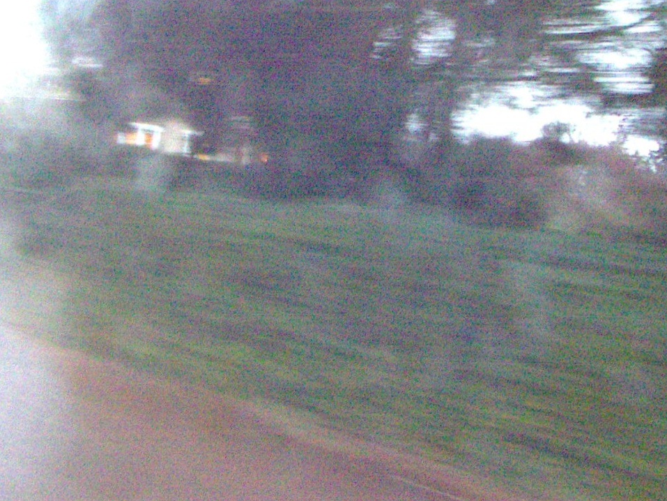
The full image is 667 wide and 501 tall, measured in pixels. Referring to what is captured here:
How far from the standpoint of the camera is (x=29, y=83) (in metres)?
12.8

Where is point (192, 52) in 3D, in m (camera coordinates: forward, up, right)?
(8.84, 2.50, -1.86)

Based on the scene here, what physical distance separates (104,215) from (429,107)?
117 inches

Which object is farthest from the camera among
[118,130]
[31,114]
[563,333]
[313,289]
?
[31,114]

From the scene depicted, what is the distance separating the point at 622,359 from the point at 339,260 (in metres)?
1.61

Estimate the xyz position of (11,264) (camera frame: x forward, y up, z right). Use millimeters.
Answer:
(9489, -193, -4510)

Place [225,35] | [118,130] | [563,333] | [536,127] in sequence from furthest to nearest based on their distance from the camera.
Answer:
[225,35]
[118,130]
[536,127]
[563,333]

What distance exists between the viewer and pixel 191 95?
973 centimetres

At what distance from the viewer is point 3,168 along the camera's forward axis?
34.4 ft

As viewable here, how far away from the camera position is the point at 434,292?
12.6 ft

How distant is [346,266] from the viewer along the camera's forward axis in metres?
4.11

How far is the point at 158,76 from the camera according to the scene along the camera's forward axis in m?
8.75

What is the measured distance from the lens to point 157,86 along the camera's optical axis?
9.08 metres

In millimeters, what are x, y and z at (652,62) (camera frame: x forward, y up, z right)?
(2986, 783, 1377)

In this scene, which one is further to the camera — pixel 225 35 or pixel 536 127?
pixel 225 35

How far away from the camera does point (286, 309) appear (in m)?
4.30

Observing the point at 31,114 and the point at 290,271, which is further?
the point at 31,114

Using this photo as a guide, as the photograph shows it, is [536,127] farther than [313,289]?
Yes

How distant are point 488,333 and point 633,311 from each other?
0.73m

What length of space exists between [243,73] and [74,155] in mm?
3597

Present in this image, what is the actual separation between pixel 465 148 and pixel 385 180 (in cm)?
333

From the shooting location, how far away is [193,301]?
15.4ft

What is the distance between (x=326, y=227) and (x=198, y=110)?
6.30 metres
